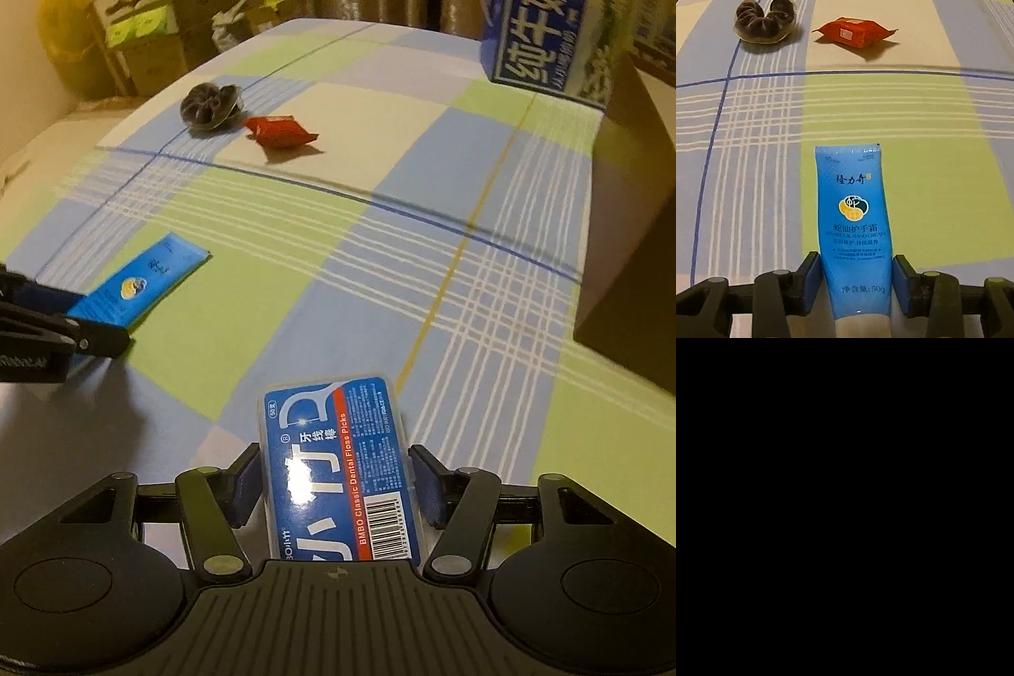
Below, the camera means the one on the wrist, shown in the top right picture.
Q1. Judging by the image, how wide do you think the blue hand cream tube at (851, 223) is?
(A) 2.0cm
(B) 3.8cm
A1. B

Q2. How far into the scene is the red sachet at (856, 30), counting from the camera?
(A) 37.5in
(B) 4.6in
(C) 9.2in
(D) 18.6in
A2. C

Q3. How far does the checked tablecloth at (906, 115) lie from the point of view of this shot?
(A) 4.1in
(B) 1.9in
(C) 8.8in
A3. C

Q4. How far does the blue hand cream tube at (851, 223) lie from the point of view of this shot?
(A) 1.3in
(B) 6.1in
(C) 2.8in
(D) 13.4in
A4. B

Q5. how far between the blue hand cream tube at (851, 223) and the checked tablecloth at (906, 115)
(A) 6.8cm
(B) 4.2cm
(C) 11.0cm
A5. C

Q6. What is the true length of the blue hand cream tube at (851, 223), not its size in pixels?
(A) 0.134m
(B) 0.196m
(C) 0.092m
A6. C

